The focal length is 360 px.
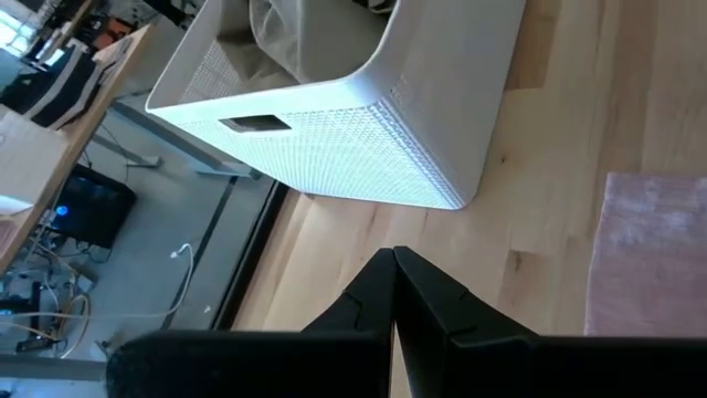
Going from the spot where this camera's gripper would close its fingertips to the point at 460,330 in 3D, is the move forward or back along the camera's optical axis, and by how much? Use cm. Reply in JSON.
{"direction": "back", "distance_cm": 5.0}

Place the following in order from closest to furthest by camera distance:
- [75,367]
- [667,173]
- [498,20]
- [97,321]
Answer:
[667,173] → [498,20] → [75,367] → [97,321]

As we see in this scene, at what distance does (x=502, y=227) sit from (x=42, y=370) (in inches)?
89.65

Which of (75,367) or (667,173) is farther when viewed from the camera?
(75,367)

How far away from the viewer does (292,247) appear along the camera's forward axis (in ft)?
1.559

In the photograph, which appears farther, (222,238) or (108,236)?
(108,236)

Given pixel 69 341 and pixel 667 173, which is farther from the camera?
pixel 69 341

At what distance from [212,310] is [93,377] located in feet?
2.502

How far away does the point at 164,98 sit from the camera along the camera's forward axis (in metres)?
0.369

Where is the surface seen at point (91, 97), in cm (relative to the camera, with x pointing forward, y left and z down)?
(149.3, 111.7, -44.0)

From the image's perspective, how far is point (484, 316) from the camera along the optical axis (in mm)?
64

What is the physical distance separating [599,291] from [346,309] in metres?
0.281

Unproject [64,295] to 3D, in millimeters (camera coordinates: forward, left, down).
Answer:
(2863, 2357, 756)

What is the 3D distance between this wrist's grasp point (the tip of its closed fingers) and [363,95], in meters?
0.125

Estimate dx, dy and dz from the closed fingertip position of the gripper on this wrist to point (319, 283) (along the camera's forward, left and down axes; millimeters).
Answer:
(314, 53, 77)

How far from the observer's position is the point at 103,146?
3.119 metres

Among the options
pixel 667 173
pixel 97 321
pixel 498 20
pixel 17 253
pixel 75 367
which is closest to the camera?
pixel 667 173

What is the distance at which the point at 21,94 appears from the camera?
150.7cm

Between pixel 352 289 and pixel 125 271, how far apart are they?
297.4 cm

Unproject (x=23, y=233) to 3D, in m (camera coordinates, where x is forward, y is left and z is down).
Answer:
(1.286, 1.207, 0.114)

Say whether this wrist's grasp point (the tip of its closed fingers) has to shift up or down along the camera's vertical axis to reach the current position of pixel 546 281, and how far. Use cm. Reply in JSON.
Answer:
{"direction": "down", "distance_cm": 4.6}

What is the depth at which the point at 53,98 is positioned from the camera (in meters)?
1.410

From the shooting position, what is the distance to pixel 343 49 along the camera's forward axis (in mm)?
318

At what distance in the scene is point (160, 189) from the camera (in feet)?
9.057

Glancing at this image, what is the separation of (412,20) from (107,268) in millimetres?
3204

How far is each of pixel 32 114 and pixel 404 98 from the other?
1805 millimetres

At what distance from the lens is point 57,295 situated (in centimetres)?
289.5
